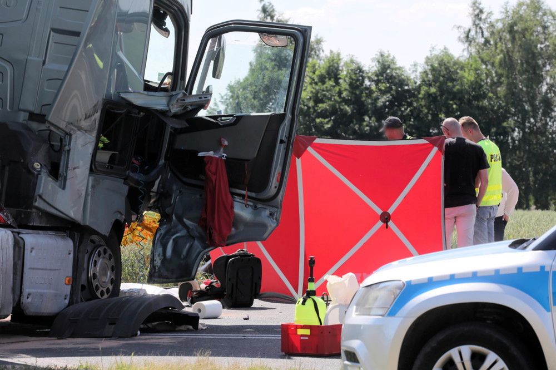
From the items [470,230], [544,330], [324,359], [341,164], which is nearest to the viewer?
[544,330]

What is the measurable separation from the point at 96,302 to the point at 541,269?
24.4ft

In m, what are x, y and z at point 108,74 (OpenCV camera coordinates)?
(-1.50, -0.98, 15.61)

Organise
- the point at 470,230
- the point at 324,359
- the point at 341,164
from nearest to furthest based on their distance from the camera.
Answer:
1. the point at 324,359
2. the point at 470,230
3. the point at 341,164

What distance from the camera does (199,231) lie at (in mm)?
18312

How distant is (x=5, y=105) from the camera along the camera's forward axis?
15.2 m

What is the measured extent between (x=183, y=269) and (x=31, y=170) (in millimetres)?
3388

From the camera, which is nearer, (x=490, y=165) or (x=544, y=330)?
(x=544, y=330)

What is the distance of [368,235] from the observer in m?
21.4

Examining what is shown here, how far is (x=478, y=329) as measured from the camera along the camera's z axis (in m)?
8.77

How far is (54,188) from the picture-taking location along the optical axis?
1504 cm

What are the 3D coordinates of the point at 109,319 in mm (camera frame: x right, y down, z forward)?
(-1437, 1145, 15039)

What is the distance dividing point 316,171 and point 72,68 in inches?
293

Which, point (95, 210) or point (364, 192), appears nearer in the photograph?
point (95, 210)

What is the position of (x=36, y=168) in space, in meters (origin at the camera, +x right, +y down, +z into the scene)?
(-2.03, -0.14, 14.83)

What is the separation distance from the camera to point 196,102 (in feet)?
53.1

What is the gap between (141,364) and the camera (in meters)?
11.5

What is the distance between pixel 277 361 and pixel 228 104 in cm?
654

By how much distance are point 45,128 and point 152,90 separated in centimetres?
321

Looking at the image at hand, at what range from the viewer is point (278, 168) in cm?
1837

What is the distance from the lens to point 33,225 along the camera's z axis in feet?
49.6

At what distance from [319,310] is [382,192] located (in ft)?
26.2

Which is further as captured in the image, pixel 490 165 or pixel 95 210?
pixel 490 165
